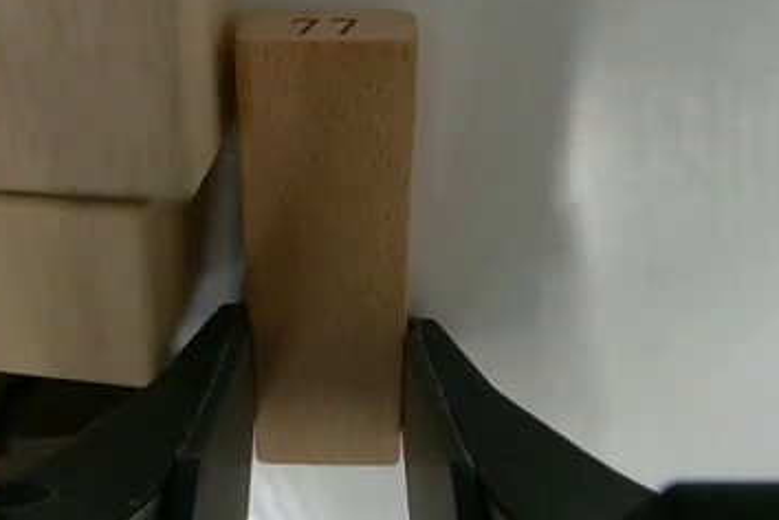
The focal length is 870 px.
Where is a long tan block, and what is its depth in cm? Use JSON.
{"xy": [326, 80], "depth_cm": 11.2}
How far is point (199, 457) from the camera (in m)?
0.085
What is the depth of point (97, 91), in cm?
10.1
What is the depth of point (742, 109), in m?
0.124
